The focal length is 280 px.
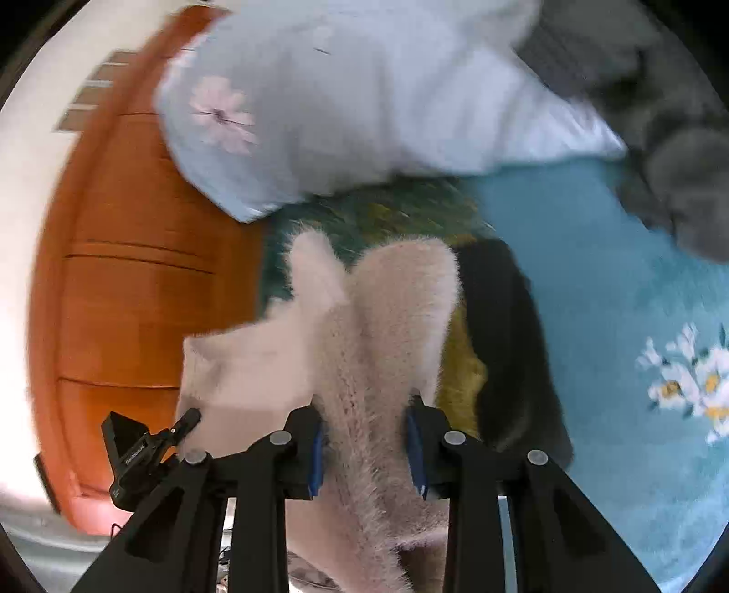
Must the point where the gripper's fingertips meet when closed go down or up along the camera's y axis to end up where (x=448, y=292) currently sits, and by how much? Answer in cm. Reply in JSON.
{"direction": "up", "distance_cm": 4.5}

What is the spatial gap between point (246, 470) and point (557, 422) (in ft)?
0.675

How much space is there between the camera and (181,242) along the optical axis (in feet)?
1.493

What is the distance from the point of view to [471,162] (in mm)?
284

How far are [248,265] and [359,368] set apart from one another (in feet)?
1.801

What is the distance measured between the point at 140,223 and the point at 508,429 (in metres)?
0.625

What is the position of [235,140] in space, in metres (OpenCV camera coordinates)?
(-0.201, -0.265, 0.344)

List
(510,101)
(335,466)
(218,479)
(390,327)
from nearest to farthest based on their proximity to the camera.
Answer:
(218,479)
(335,466)
(390,327)
(510,101)

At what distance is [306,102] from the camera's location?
286 millimetres

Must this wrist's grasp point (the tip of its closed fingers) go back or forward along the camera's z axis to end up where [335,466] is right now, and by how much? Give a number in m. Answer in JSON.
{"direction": "back", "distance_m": 0.031}

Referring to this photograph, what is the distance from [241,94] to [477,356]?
44.7 centimetres

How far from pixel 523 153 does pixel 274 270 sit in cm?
50.3

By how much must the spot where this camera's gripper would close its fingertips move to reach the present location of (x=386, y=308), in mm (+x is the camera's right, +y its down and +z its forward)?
(8, -38, 0)

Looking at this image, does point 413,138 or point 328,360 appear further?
point 413,138

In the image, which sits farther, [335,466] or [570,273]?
[570,273]

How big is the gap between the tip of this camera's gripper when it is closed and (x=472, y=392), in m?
0.116

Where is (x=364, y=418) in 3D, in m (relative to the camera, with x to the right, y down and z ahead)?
(0.000, 0.042, 0.105)

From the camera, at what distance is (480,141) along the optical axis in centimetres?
25.3

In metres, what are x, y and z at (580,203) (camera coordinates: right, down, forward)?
(0.235, -0.118, 0.223)

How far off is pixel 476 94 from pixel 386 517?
1.156ft

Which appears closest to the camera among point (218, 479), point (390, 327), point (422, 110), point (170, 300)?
point (218, 479)

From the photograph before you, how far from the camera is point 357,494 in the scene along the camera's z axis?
0.311 ft

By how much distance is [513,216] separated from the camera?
27.9cm

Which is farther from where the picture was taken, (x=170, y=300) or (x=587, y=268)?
(x=170, y=300)

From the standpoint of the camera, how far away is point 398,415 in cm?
11.0

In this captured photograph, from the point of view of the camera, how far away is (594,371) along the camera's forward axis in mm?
208

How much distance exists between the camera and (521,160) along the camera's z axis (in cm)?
25.4
